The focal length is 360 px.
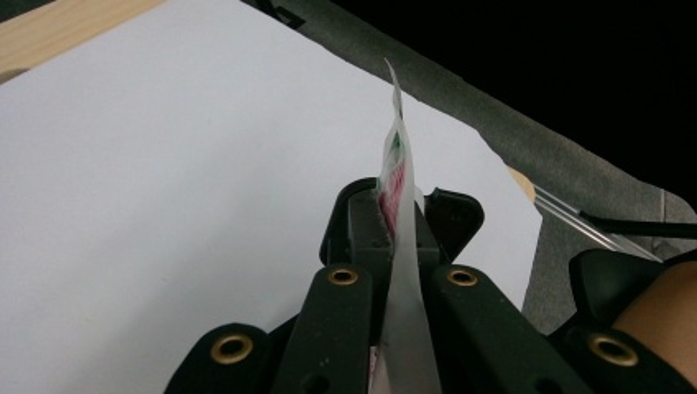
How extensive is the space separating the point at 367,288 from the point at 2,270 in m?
0.305

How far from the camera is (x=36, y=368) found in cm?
22.5

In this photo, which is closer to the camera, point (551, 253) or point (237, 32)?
point (237, 32)

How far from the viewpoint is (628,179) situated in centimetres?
147.1

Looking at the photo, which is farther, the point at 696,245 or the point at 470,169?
the point at 696,245

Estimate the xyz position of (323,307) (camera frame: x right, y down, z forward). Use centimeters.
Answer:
(-0.5, 2.0, 6.4)

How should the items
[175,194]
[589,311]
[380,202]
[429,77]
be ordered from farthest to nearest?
1. [429,77]
2. [589,311]
3. [175,194]
4. [380,202]

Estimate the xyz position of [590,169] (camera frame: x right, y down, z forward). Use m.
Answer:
(0.986, -0.111, 1.441)

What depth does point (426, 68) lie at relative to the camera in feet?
4.944

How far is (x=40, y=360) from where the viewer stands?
0.746 feet

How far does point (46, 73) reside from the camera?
337 mm

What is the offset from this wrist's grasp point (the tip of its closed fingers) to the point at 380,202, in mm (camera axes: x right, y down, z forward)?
(2, -5, 13)

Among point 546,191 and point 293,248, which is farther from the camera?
point 546,191

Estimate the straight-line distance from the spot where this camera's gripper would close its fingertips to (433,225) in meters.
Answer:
0.068

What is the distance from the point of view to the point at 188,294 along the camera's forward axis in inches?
10.53

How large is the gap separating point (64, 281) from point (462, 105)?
1.433 metres

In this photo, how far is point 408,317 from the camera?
0.076m

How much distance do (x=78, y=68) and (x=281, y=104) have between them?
0.199 meters

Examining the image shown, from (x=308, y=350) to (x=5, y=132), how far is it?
1.251 ft

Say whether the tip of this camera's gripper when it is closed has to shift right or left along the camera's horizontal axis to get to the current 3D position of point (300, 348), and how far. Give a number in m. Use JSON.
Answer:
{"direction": "left", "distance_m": 0.017}

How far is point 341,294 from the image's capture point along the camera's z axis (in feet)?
0.220

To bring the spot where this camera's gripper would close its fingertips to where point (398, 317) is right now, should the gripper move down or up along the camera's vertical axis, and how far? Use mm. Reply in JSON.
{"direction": "down", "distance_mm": 19}

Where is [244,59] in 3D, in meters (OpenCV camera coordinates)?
(-0.119, -0.156, 0.405)

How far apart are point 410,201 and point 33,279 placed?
291 millimetres

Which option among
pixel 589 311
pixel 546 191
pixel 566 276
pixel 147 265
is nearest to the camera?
pixel 147 265

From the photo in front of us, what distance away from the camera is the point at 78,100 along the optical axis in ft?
1.078

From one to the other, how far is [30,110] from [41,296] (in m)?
0.175
